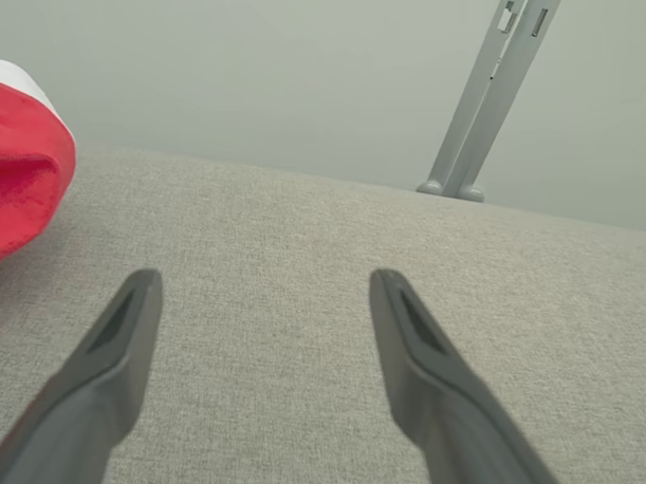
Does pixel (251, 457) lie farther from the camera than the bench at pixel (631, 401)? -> no
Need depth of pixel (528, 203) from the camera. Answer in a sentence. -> Along the camera's viewing axis, pixel (528, 203) is 0.886 m out.
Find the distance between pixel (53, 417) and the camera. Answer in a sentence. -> Relative to the camera, pixel (53, 417) sits at a depth of 0.064 m.
